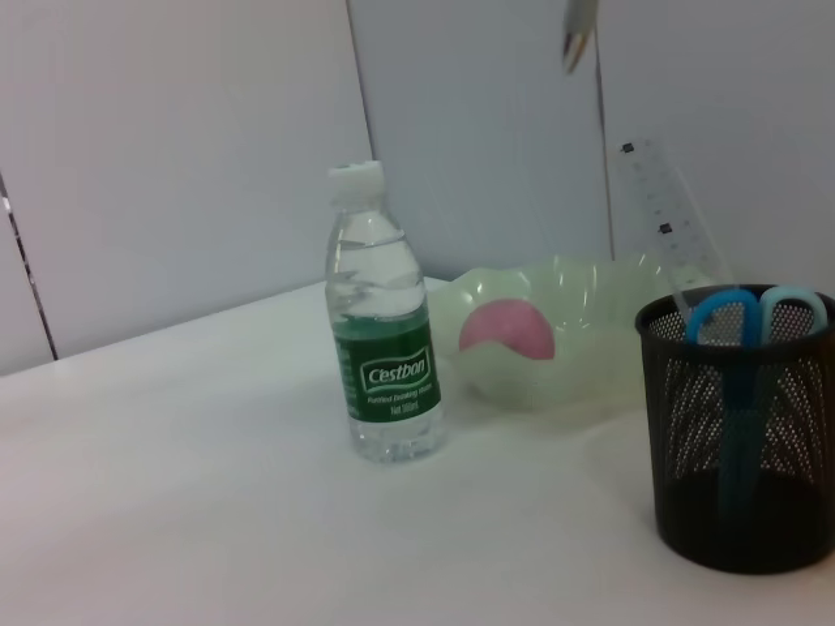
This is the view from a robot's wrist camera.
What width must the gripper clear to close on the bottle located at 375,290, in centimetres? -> 5.8 centimetres.
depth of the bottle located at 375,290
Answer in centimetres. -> 45.0 centimetres.
